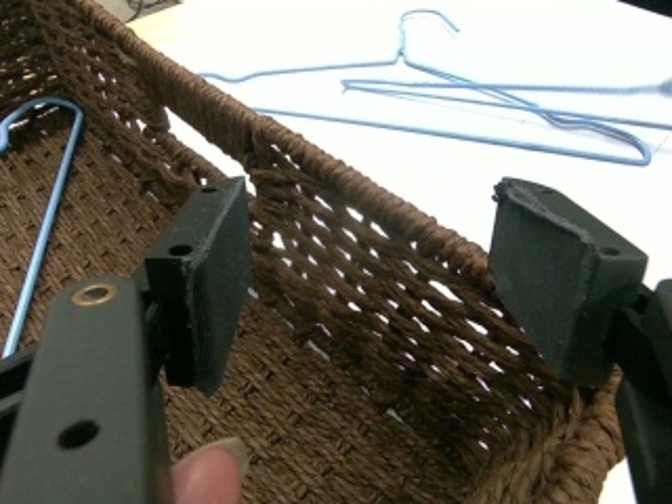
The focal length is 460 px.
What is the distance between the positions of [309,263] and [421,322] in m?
0.057

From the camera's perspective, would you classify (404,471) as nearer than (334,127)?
Yes

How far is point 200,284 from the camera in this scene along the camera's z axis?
0.260ft

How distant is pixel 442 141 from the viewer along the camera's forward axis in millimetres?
347

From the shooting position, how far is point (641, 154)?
344mm

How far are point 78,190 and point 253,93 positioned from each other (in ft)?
0.512

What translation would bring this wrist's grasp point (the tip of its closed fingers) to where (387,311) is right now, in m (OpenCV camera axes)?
(0.013, 0.027, 0.062)

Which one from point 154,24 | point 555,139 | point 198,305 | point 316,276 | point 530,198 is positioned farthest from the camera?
point 154,24

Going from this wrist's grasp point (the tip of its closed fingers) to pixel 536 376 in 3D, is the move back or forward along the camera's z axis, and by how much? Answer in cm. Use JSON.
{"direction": "forward", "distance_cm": 2.7}

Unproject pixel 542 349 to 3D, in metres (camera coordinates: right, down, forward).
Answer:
(0.042, 0.020, 0.092)

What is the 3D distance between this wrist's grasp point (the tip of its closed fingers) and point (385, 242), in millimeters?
48

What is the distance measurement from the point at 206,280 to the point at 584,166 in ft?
1.095

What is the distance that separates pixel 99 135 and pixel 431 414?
29.7 centimetres

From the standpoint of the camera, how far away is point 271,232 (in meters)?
0.206

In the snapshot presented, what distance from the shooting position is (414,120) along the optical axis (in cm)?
36.2

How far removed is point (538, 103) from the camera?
381mm

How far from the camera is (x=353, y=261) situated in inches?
6.81

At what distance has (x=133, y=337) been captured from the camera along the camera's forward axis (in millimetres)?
66

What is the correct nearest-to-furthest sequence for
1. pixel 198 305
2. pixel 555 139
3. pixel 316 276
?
pixel 198 305 < pixel 316 276 < pixel 555 139

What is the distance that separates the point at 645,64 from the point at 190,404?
0.486 meters

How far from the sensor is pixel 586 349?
84mm

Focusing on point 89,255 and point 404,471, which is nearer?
point 404,471

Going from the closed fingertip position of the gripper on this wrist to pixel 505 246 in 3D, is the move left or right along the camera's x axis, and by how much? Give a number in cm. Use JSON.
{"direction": "right", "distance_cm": 3.4}

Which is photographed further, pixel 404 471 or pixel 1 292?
pixel 1 292

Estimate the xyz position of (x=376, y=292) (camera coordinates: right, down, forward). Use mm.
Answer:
(15, 15, 171)

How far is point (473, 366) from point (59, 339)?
12.3cm

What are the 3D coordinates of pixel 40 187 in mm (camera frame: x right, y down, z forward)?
(-193, -42, 298)
